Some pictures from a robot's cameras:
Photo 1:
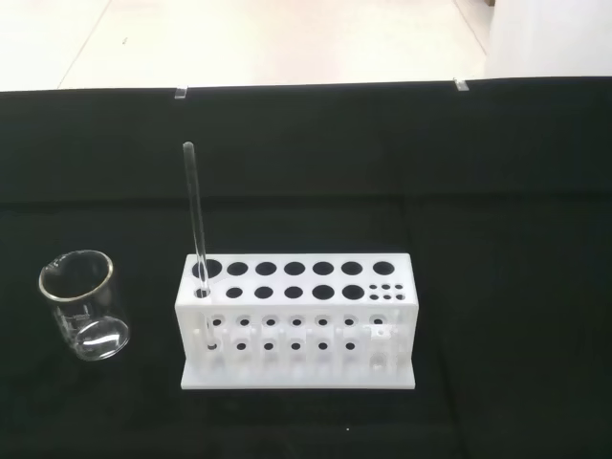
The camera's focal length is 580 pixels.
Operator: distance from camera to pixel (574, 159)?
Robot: ~87 centimetres.
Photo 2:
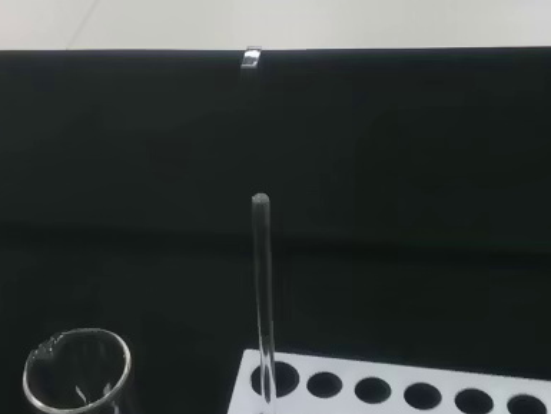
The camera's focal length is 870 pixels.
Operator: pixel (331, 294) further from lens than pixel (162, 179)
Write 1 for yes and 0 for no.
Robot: 0
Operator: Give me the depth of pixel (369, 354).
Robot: ~66 centimetres.
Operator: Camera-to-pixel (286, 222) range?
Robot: ~78 centimetres.
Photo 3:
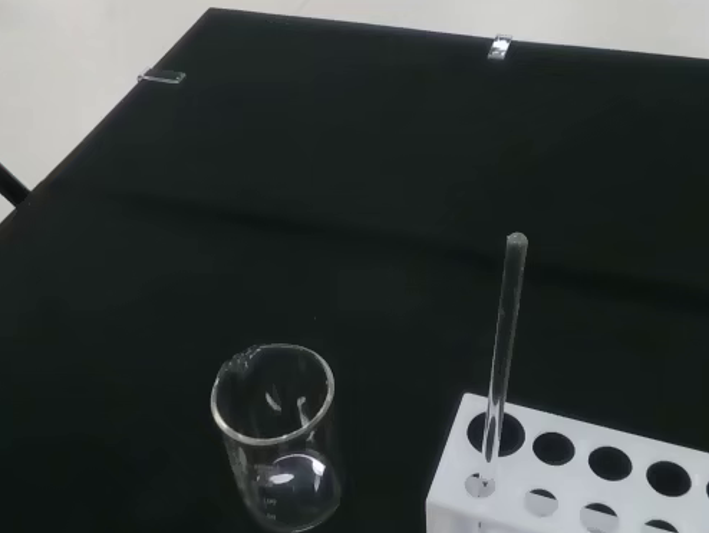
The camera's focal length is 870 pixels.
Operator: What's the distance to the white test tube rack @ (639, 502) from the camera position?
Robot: ~43 centimetres.
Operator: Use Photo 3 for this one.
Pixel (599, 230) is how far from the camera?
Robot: ~70 centimetres.
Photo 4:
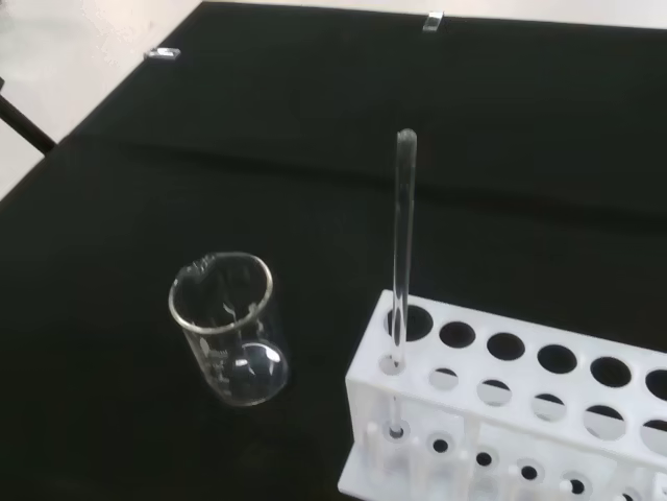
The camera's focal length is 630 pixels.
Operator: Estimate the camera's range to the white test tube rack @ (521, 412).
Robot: ~34 centimetres.
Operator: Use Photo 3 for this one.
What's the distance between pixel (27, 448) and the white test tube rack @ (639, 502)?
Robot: ~39 centimetres.
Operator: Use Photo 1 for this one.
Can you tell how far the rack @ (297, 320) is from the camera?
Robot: ~56 centimetres.
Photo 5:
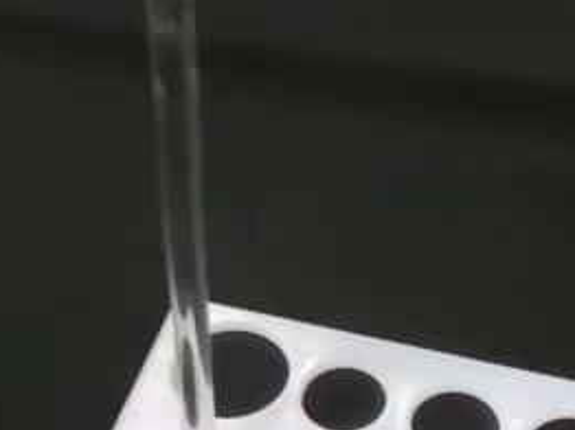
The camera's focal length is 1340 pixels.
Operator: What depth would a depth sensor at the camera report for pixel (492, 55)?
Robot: ~56 centimetres.
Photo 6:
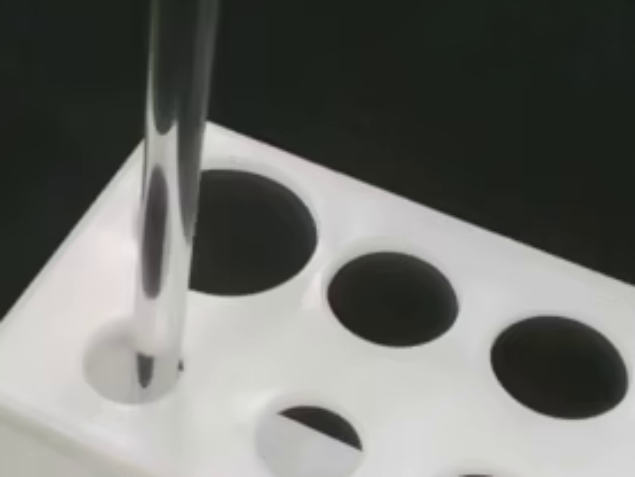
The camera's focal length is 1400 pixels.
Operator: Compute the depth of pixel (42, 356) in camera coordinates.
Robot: ~22 centimetres.
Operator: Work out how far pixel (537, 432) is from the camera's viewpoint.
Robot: ~21 centimetres.
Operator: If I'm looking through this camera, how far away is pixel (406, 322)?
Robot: ~31 centimetres.
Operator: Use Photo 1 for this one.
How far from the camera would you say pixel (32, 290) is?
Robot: ~68 centimetres.
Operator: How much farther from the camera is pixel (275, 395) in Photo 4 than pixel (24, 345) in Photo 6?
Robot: 25 centimetres.
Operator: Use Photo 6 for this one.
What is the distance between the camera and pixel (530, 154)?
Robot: ~38 centimetres.
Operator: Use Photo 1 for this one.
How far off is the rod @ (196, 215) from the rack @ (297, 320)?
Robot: ~14 centimetres.
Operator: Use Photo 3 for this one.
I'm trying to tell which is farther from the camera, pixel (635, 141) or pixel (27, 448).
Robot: Pixel (635, 141).
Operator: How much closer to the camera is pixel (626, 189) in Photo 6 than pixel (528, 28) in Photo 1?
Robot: 148 centimetres.
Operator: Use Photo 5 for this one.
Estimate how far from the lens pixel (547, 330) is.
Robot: ~46 centimetres.
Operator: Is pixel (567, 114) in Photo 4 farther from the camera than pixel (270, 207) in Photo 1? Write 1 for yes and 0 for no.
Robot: 0
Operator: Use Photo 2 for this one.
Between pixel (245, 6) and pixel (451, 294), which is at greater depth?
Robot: Pixel (245, 6).
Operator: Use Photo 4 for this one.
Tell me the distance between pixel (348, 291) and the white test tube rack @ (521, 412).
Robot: ~21 centimetres.
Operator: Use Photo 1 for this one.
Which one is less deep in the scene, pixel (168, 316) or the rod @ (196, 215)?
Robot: The rod @ (196, 215).
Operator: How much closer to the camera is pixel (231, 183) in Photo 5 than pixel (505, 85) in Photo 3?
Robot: 34 centimetres.
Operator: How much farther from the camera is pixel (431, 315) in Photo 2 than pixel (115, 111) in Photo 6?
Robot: 31 centimetres.
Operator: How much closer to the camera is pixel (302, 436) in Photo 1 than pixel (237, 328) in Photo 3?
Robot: 11 centimetres.
